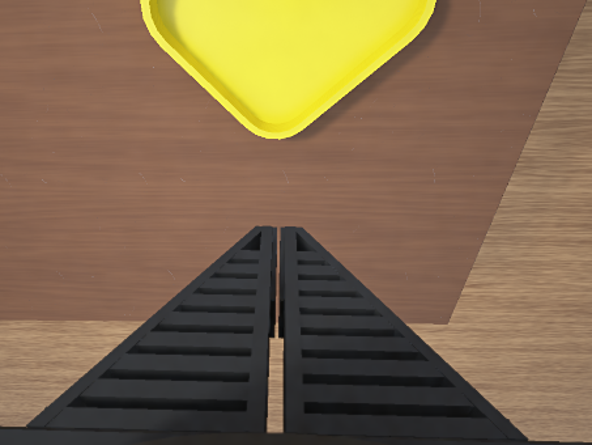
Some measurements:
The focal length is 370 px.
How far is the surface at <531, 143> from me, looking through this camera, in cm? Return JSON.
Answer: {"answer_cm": 117.3}
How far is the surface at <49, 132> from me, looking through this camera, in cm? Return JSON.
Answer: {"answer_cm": 38.4}
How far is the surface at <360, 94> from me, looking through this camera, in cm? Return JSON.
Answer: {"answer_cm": 36.5}
